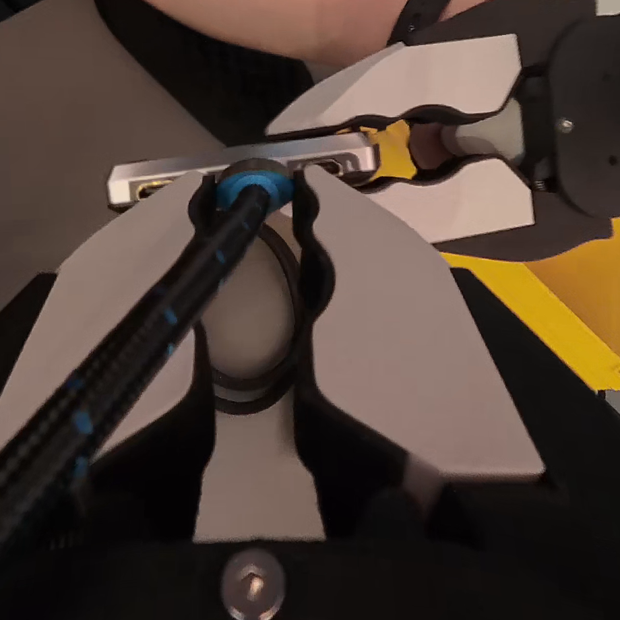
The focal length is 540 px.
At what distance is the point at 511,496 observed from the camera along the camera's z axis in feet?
0.227

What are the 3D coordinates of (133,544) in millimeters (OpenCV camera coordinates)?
(-19, 23, 59)

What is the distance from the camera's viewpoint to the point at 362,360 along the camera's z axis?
8.2 centimetres

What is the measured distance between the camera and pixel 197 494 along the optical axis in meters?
0.305

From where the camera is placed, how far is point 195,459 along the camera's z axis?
0.268ft

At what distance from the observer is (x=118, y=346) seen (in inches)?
3.03

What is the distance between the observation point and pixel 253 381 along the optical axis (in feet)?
1.125

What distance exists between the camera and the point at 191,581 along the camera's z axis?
0.056 metres

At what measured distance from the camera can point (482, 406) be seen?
7.7 cm

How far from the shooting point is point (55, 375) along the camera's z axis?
7.6cm
